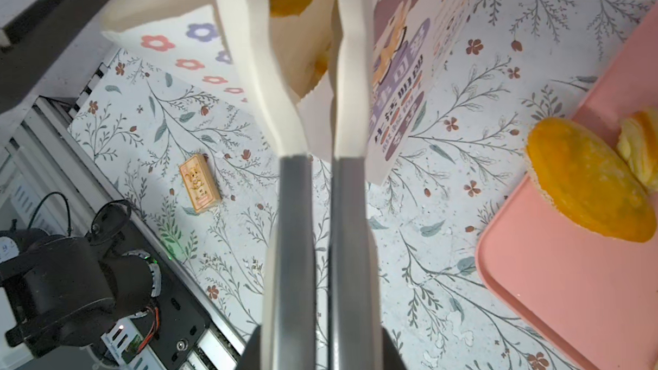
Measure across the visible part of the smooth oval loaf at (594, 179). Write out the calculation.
Actual span ≈ 5.9 cm
Edges: (563, 213), (617, 155)
Span in pixels = √((617 − 563)² + (213 − 155)²) = 79 px
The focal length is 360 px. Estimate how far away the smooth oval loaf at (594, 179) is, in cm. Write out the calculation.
Depth = focal length × actual span / span in pixels = 360 × 5.9 / 79 = 26.9 cm
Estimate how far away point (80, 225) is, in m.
0.477
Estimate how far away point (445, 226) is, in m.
0.355
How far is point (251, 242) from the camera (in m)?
0.410
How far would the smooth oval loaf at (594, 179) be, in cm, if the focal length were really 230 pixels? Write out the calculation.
Depth = focal length × actual span / span in pixels = 230 × 5.9 / 79 = 17.2 cm
